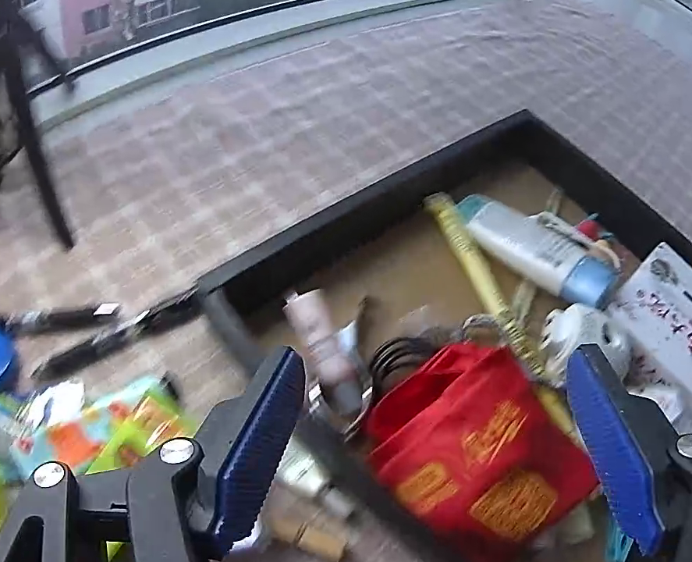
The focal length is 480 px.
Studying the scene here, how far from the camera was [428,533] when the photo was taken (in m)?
0.21

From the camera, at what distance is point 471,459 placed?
8.98 inches

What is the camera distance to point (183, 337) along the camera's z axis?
30.5cm

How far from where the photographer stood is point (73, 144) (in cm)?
38.3

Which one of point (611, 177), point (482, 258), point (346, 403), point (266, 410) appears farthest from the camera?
point (611, 177)

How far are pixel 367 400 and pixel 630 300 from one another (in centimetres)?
21.4

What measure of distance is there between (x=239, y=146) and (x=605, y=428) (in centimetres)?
38.6

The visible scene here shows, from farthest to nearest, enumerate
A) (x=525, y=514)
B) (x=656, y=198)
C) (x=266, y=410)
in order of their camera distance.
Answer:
(x=656, y=198)
(x=525, y=514)
(x=266, y=410)

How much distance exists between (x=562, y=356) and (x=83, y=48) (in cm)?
50.9

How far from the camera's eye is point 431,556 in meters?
0.21

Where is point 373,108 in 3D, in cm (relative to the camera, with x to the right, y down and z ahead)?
(2.5, -17.6, 46.8)

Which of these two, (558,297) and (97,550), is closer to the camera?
(97,550)

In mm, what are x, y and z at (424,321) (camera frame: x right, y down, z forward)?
(54, 29, 331)

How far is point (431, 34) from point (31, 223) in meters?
0.54

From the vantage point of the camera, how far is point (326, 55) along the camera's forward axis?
511 millimetres

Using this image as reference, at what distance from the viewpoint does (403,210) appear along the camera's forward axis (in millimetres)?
370

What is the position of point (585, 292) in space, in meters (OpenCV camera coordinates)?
(0.169, 0.011, 0.311)

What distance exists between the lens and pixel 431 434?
24.2 centimetres

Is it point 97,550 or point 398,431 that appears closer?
point 97,550

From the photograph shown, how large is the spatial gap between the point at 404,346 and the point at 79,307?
0.727 feet

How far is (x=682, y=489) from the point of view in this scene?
0.203 feet

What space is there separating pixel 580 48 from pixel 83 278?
780mm

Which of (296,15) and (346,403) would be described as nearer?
(346,403)
